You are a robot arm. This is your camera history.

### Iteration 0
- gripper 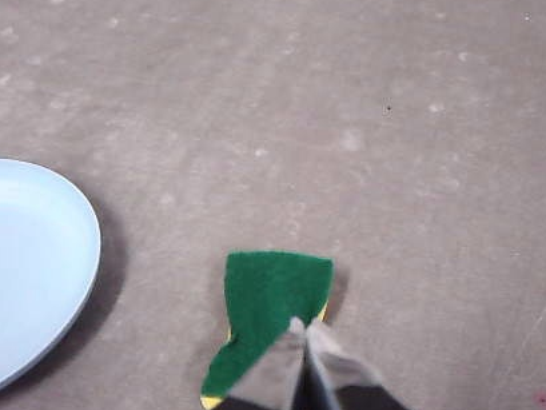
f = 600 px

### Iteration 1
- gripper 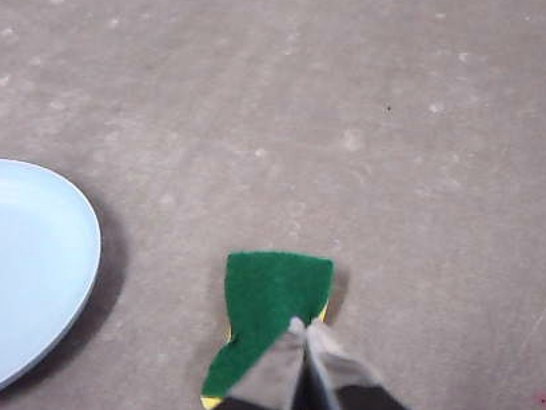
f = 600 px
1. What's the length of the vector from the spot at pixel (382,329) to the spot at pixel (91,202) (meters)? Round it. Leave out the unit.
0.23
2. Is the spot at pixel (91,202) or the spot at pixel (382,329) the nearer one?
spot at pixel (382,329)
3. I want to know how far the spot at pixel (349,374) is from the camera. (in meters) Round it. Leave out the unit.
0.10
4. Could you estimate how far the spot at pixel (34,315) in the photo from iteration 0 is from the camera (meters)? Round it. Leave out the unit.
0.38
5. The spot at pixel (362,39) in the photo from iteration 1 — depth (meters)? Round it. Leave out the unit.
0.59
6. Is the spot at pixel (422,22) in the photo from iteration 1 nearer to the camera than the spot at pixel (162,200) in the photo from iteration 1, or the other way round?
spot at pixel (162,200) in the photo from iteration 1
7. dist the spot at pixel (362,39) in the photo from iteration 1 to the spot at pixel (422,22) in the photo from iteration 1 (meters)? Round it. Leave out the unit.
0.07
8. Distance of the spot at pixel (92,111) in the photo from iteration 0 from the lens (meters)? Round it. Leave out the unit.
0.53
